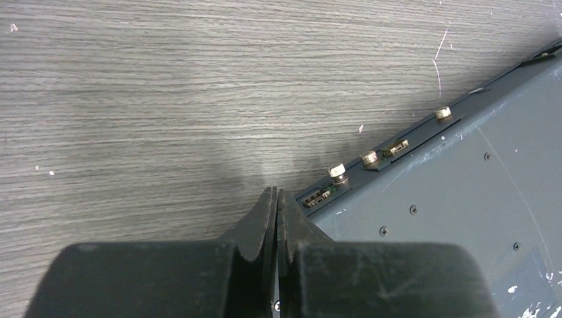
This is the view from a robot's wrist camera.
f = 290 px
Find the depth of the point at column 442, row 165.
That's 7.1 inches.

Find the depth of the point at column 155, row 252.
That's 1.3 inches.

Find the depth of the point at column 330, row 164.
That's 7.7 inches.

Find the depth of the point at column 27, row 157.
That's 5.5 inches.

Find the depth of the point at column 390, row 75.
That's 8.3 inches.

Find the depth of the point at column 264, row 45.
That's 7.0 inches.

